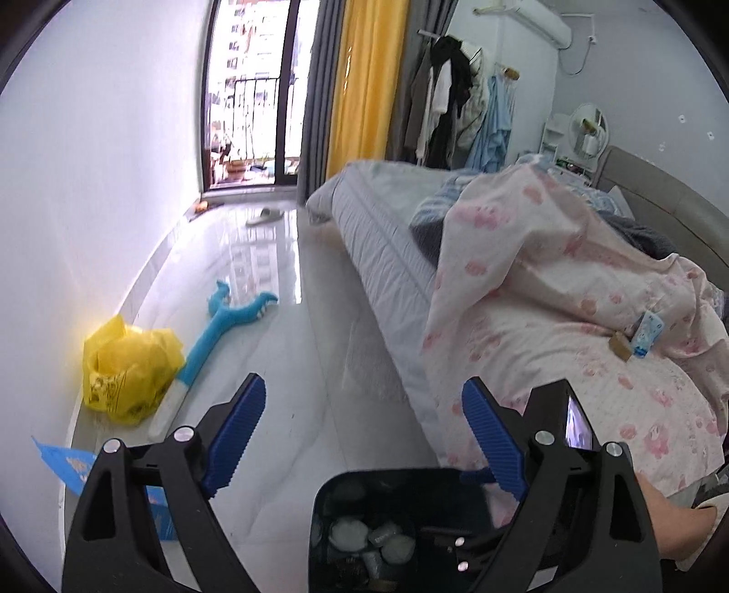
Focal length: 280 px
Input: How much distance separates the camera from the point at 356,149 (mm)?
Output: 1650 mm, roughly.
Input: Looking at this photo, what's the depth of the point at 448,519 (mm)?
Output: Roughly 337 mm.
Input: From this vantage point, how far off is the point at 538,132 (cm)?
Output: Roughly 189.4 cm.
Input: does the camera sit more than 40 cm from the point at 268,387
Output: yes
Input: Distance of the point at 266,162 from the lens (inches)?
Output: Maybe 100.5 in.
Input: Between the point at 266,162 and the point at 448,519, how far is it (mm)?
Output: About 3076 mm.
